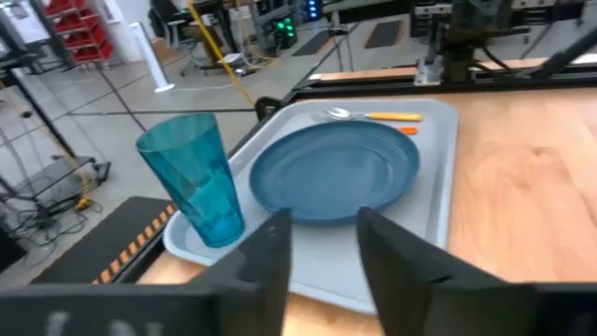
Let's figure out how wide the cup at (x=191, y=190) is. Round it. 3 inches
Measure the cup at (x=191, y=190) for me, longest side. Round it. 7 inches
